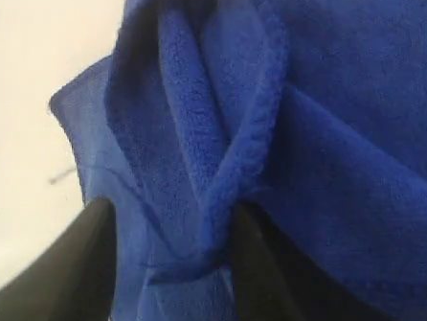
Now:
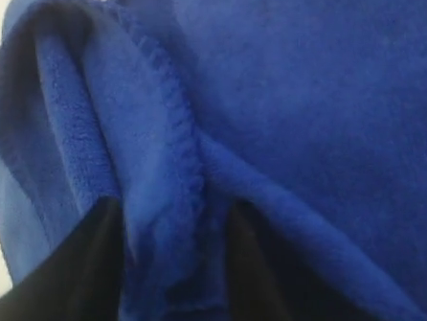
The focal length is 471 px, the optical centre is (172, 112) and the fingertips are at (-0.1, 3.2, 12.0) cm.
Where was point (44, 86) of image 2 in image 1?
[163, 59]
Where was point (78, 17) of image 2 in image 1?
out of view
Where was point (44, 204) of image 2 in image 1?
[145, 173]
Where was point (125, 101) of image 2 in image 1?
[246, 79]
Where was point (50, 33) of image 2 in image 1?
[174, 7]
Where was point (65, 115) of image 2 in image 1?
[184, 88]
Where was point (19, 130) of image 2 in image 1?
[129, 101]
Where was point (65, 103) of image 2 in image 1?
[185, 76]
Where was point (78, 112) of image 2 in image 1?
[197, 87]
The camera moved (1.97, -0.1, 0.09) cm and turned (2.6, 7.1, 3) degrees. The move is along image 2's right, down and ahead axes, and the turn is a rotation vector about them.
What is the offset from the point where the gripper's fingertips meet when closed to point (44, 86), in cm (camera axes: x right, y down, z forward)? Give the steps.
Same point in image 1: (163, 59)
Lens distortion: small
Without the rotation = (163, 59) rotated by (-2.6, -7.1, -3) degrees = (102, 82)
Shift in x = 102 - 44 = 58 px
Pixels from centre = 102 - 172 = -70 px
Depth = (focal length · move right - pixels from centre · move ahead) / shift = (471 · 1.97 - (-70) · 0.09) / 58 = (927.87 - (-6.3)) / 58 = 934.17 / 58 = 16.1 cm
Right of the camera = (x - centre x) · depth / focal length = (44 - 172) · 16.1 / 471 = -4.4 cm
Down from the camera = (y - centre y) · depth / focal length = (86 - 112) · 16.1 / 471 = -0.9 cm
Offset = (right, down, depth) - fingertips = (-4.4, -0.9, 16.1) - (-0.1, 3.2, 12.0) = (-4.3, -4.1, 4.1) cm
Between the fingers? no
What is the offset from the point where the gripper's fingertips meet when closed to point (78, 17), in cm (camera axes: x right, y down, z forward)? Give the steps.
Same point in image 1: out of view, so can't triangulate
Depth ≈ 14.7 cm
Right of the camera = (x - centre x) · depth / focal length = (78 - 172) · 14.7 / 471 = -2.9 cm
Down from the camera = (y - centre y) · depth / focal length = (17 - 112) · 14.7 / 471 = -3.0 cm
Offset = (right, down, depth) - fingertips = (-2.9, -3.0, 14.7) - (-0.1, 3.2, 12.0) = (-2.8, -6.2, 2.7) cm
Between the fingers? no
